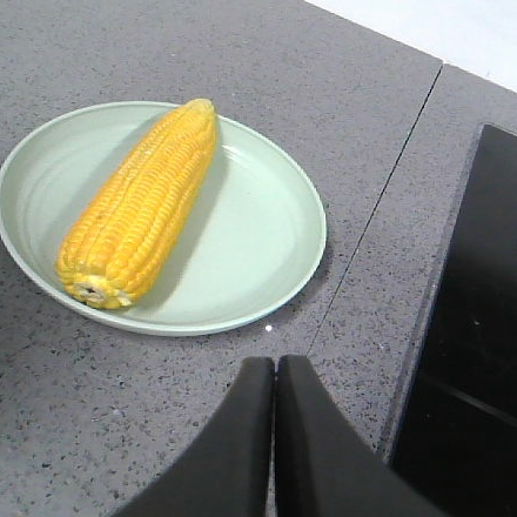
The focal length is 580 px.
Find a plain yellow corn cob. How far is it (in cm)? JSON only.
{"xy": [115, 249], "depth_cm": 29.6}
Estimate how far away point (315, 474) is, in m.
0.075
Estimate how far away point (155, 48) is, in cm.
49.3
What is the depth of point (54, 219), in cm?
33.3
